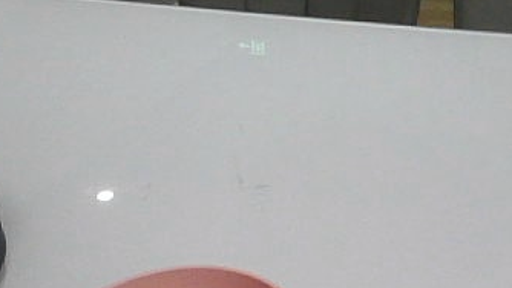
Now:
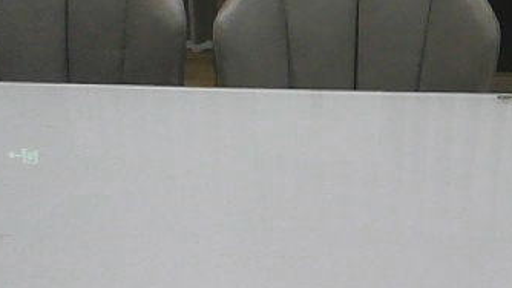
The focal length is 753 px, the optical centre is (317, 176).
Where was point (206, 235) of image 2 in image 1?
[446, 207]
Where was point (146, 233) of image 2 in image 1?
[388, 198]
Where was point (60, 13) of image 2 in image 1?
out of view
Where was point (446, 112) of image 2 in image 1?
out of view
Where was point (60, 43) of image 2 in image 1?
out of view
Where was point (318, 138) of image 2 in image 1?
out of view
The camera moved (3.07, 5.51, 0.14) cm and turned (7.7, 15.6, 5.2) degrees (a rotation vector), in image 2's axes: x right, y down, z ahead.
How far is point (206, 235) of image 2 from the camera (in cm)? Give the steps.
Same point in image 1: (446, 207)
Lens distortion: small
With the camera's turn undone = (446, 207) rotated by (-7.7, -15.6, -5.2) degrees = (247, 307)
Parallax in y = 307 - 235 = 72 px
Pixels from centre = 307 - 176 = 131 px
Depth = (focal length * move down - pixels from centre * move ahead) / parallax = (753 * 5.51 - 131 * 0.14) / 72 = (4149.03 - 18.34) / 72 = 4130.69 / 72 = 57.4 cm
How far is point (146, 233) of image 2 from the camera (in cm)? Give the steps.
Same point in image 1: (388, 198)
Lens distortion: small
With the camera's turn undone = (388, 198) rotated by (-7.7, -15.6, -5.2) degrees = (187, 304)
Parallax in y = 304 - 233 = 71 px
Pixels from centre = 304 - 176 = 128 px
Depth = (focal length * move down - pixels from centre * move ahead) / parallax = (753 * 5.51 - 128 * 0.14) / 71 = (4149.03 - 17.92) / 71 = 4131.11 / 71 = 58.2 cm
